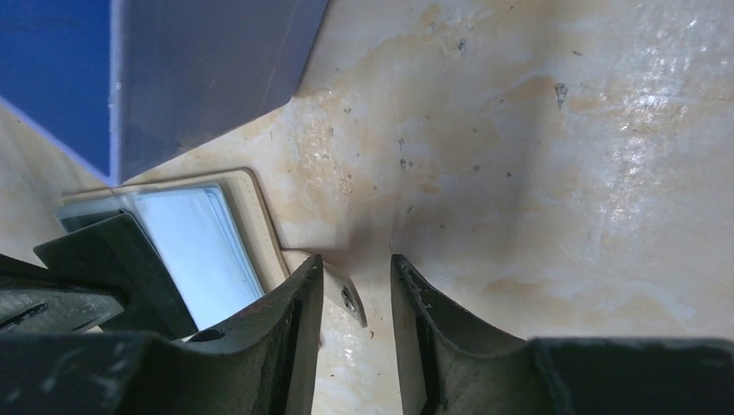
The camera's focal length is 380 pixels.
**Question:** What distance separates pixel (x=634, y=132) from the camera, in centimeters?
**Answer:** 10 cm

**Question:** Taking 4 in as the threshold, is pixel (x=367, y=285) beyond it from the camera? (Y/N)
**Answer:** Y

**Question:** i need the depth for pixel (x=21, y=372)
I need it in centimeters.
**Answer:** 3 cm

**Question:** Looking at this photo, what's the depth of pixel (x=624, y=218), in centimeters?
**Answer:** 11 cm

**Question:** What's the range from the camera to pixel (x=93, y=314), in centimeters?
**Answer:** 21 cm

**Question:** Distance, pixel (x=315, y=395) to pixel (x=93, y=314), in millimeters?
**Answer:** 135 mm

